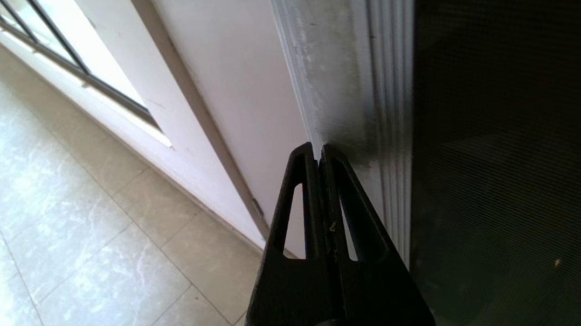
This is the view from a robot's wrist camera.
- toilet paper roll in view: Nope
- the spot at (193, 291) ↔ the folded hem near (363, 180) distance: No folded hem in this image
- floor pixel: (22, 213)
